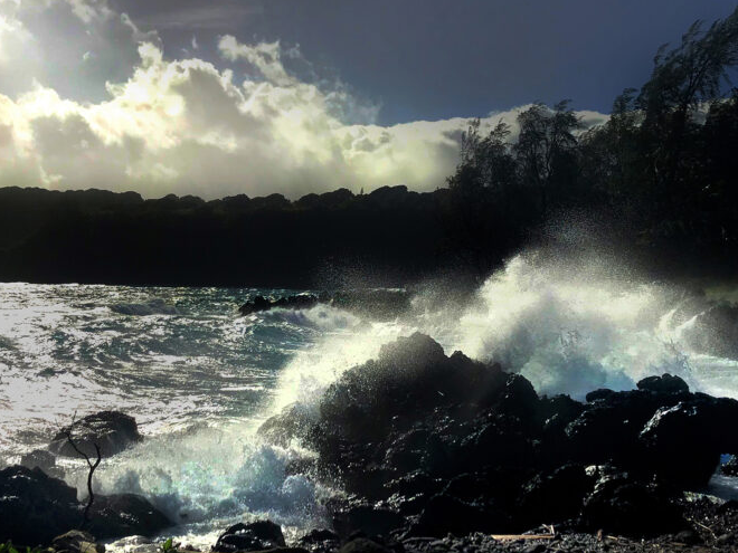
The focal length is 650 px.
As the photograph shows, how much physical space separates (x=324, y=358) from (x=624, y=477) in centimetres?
1475

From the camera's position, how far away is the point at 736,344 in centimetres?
2233

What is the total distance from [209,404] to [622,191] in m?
38.7

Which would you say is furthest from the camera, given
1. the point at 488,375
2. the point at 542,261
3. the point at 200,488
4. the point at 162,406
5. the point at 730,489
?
the point at 542,261

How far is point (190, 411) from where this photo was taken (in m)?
17.1

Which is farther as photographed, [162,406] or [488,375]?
[162,406]

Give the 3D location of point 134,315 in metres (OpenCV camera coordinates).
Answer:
(-15.00, 2.52, 42.34)

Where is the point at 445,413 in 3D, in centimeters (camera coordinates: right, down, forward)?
(165, 297, 1401)

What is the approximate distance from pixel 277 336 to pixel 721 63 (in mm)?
35067

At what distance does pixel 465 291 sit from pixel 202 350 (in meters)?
28.8

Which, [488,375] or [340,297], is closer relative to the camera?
[488,375]

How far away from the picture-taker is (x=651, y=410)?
1193 cm

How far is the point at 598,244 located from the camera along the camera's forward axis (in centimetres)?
4817

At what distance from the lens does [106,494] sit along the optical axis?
35.8 ft

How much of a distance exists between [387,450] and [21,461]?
6.66 meters

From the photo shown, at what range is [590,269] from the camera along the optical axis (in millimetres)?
46965

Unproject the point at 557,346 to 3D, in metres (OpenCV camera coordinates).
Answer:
(5.42, 2.03, 18.60)

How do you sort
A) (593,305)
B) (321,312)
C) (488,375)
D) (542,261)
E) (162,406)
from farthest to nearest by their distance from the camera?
(542,261) > (321,312) > (593,305) > (162,406) > (488,375)

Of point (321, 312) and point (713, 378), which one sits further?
point (321, 312)

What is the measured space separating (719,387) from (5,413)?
1858 centimetres

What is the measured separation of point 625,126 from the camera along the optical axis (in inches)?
1889

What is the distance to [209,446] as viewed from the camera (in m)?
13.7

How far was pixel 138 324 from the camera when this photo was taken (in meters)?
36.5
